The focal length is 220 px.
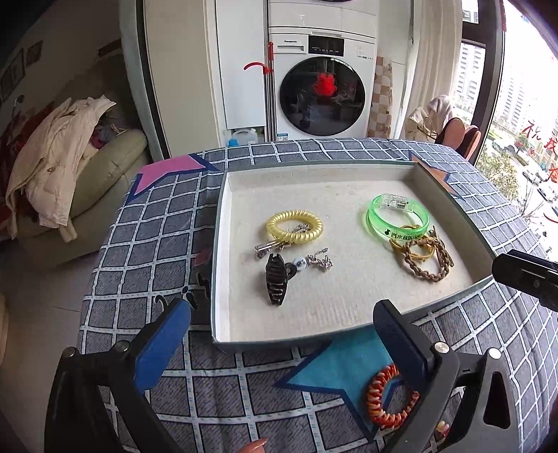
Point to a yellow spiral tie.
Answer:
(294, 226)

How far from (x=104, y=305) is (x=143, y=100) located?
0.950 metres

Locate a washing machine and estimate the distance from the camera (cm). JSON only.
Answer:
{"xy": [321, 94], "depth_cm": 104.0}

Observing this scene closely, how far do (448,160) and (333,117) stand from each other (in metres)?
0.898

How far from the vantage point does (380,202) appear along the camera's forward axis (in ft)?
0.824

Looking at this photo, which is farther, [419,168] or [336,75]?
[336,75]

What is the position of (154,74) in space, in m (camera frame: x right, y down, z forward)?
(-0.522, -0.647, 0.643)

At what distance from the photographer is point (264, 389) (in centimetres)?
12.5

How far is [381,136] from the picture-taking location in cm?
128.3

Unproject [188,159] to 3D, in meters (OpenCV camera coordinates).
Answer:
(-0.166, -0.125, 0.366)

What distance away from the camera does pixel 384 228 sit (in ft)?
0.694

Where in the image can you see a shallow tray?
(222,243)

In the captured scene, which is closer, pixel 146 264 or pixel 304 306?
pixel 304 306

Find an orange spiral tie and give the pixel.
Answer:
(388, 402)

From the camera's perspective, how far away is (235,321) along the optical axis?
162 mm

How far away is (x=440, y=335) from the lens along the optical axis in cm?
13.9

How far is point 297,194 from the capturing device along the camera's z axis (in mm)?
275

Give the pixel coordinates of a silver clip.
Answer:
(271, 247)

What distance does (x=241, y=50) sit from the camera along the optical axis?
2.821ft

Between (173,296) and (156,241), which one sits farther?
(156,241)

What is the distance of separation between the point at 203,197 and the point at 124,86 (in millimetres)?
987

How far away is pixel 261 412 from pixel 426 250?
22.5 centimetres
